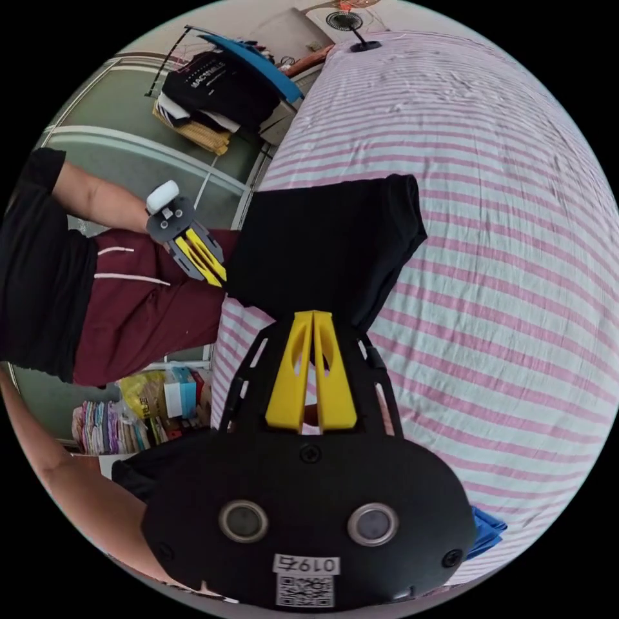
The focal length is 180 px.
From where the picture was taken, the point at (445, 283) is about 179 millimetres away.
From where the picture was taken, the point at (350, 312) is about 217 millimetres away.
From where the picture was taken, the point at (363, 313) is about 211 millimetres away.
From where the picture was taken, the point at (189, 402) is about 1048 millimetres away.
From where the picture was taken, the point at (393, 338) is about 213 millimetres away.
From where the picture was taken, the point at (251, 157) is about 1335 millimetres away.
